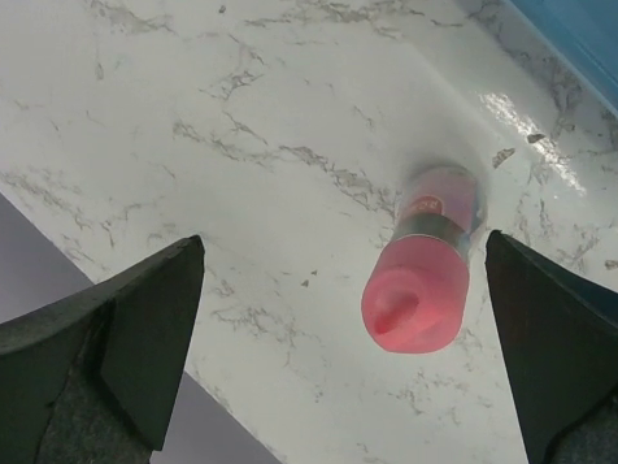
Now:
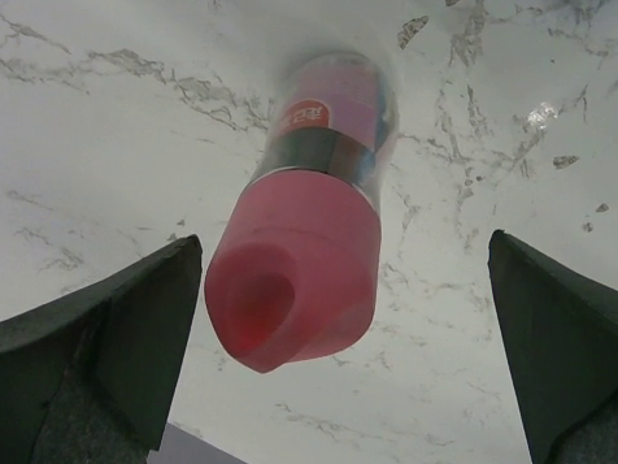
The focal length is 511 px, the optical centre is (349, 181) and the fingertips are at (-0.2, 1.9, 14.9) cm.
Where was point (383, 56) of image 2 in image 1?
[481, 172]
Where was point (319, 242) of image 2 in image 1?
[435, 276]
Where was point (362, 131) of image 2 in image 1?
[463, 220]
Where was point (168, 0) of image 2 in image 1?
[340, 119]
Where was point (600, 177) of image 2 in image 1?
out of view
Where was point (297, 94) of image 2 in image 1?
[421, 190]
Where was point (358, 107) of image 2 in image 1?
[462, 204]
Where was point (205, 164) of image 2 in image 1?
[341, 231]
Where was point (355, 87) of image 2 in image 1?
[460, 190]
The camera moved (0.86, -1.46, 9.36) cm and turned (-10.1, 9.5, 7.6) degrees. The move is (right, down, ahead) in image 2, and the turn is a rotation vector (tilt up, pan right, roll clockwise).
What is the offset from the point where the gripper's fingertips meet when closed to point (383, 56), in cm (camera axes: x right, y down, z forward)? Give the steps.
In image 1: (481, 172)
Lens distortion: small, but the point shifts too little to triangulate reliably
Depth ≈ 21.1 cm
Right of the camera = (x - centre x) · depth / focal length = (383 - 349) · 21.1 / 511 = 1.4 cm
Down from the camera = (y - centre y) · depth / focal length = (56 - 181) · 21.1 / 511 = -5.2 cm
Offset = (right, down, depth) - fingertips = (1.4, -5.2, 21.1) - (-0.2, 1.9, 14.9) = (1.6, -7.1, 6.2) cm
Between the fingers? no
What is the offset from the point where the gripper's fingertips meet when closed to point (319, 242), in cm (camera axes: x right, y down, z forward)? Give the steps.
In image 1: (435, 276)
Lens distortion: small
With the camera's turn undone = (435, 276) rotated by (10.1, -9.5, -7.6) degrees = (354, 178)
Shift in y = 178 - 242 = -64 px
Pixels from centre = 178 - 181 = -3 px
Depth = (focal length · move down - pixels from centre · move ahead) / shift = (511 · (-1.46) - (-3) · 9.36) / (-64) = (-746.06 - (-28.08)) / (-64) = -717.98 / (-64) = 11.2 cm
Right of the camera = (x - centre x) · depth / focal length = (319 - 349) · 11.2 / 511 = -0.7 cm
Down from the camera = (y - centre y) · depth / focal length = (242 - 181) · 11.2 / 511 = 1.3 cm
Offset = (right, down, depth) - fingertips = (-0.7, 1.3, 11.2) - (-0.2, 1.9, 14.9) = (-0.5, -0.6, -3.7) cm
Between the fingers? no
